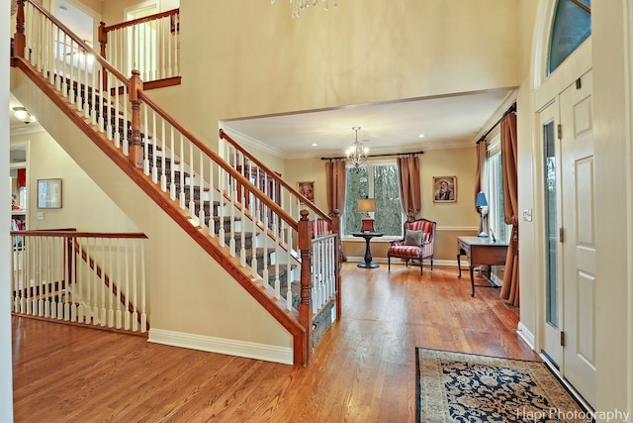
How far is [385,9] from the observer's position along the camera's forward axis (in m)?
3.36

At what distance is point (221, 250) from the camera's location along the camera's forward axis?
2.64 metres

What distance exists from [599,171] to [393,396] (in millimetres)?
1745

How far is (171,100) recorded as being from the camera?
4.24 metres

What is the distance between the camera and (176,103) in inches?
166

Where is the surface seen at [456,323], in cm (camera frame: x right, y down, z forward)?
(153, 122, 330)

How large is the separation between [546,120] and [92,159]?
14.0 ft

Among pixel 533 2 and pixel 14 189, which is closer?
pixel 533 2

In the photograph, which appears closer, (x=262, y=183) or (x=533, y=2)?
(x=533, y=2)

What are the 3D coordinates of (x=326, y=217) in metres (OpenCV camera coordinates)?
(0.12, 0.07, 3.56)

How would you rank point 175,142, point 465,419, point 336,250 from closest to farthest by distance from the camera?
point 465,419 → point 336,250 → point 175,142

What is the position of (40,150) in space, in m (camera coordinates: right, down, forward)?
(-5.26, -1.17, 5.75)

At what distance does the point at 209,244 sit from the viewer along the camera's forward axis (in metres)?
2.65

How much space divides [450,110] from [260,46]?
2.76 metres

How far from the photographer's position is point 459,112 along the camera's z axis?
443 centimetres

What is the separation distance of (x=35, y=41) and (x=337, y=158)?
5.37 metres

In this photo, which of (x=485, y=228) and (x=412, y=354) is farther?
(x=485, y=228)

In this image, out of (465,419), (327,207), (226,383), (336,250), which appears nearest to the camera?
(465,419)

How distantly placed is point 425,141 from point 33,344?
22.2 feet

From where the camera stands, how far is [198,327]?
2.75 meters

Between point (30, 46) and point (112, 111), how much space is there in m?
1.02

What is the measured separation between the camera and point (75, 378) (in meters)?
2.25

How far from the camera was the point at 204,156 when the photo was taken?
4.09 metres
